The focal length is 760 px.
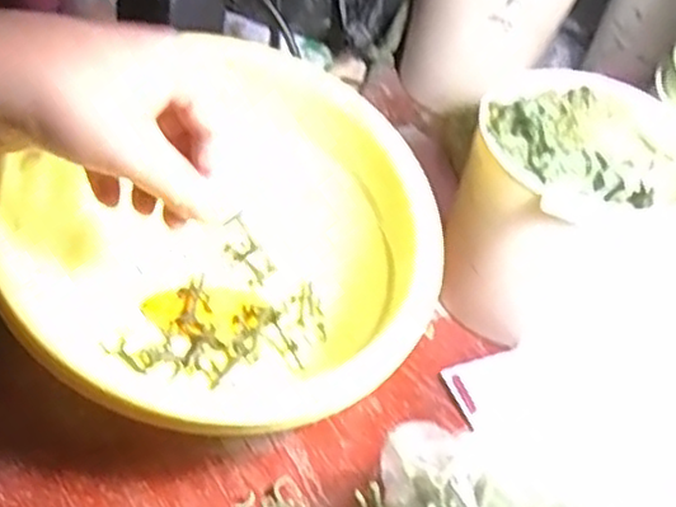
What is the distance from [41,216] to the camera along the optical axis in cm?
40.5

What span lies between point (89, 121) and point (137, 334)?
151 mm

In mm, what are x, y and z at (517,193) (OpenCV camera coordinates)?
(87, -28, 405)

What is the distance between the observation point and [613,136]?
1.356ft

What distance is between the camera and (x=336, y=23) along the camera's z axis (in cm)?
61.3

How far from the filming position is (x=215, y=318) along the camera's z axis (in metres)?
0.424

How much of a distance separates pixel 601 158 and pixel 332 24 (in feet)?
0.903

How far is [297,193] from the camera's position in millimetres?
453

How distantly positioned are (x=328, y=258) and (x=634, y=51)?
0.938 ft

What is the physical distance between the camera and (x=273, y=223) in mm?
458

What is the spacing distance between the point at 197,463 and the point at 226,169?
0.572 feet

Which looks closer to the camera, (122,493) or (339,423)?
(122,493)

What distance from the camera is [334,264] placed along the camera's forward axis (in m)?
0.451

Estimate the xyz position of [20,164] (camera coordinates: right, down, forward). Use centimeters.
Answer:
(-16.6, -4.6, 38.5)

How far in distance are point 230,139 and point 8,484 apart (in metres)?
0.228

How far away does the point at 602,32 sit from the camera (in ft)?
2.059

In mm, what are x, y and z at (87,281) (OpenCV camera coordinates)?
(-141, 16, 413)

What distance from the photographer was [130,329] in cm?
40.9

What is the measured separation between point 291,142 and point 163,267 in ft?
0.336
